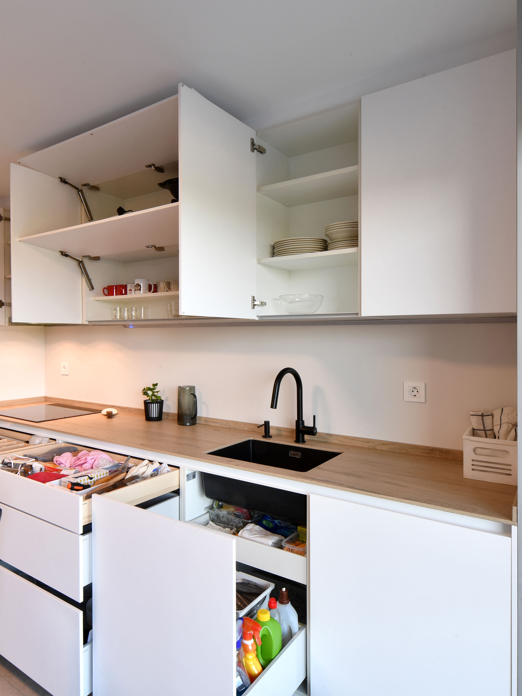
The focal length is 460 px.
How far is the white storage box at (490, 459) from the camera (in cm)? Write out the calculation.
Endpoints: (470, 426), (470, 479)
Actual span ≈ 19.4 cm
Apparent span = 479 - 426 = 53 px
Depth = focal length * actual span / apparent span = 460 * 19.4 / 53 = 168.4 cm
